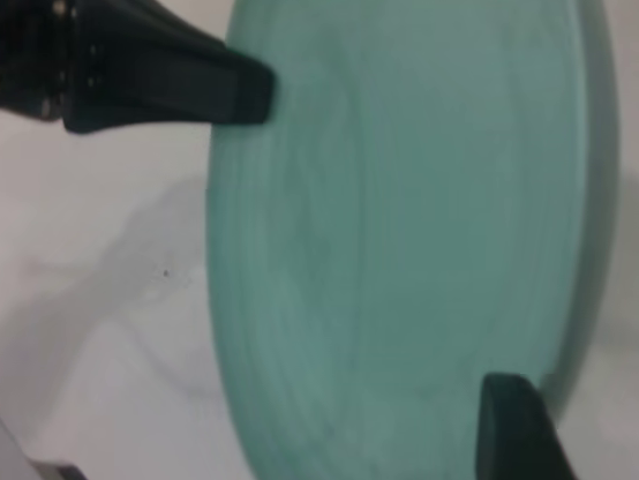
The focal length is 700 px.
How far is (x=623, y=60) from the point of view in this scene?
0.372 meters

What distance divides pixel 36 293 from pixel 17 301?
24 millimetres

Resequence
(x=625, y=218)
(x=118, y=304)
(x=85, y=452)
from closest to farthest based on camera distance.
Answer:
(x=625, y=218)
(x=85, y=452)
(x=118, y=304)

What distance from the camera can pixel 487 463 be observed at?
0.357 ft

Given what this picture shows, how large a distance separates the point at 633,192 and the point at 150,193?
36.0 cm

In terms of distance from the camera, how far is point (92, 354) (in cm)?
51.4

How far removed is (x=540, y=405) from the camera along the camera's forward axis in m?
0.109

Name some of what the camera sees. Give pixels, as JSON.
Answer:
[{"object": "plate", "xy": [404, 232]}]

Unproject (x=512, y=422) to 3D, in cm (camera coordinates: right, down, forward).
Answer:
(2.9, 2.7, 10.4)

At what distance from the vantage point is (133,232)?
550 mm

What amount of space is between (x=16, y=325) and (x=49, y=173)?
15.3cm

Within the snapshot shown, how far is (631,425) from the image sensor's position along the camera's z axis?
0.975 feet

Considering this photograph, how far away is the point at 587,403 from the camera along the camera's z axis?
310mm

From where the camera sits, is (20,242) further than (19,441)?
Yes

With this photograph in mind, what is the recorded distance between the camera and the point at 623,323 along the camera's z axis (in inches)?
12.46

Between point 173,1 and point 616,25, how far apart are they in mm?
420

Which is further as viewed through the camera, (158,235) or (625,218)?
(158,235)

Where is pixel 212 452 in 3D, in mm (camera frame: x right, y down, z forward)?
(-63, 126, 415)
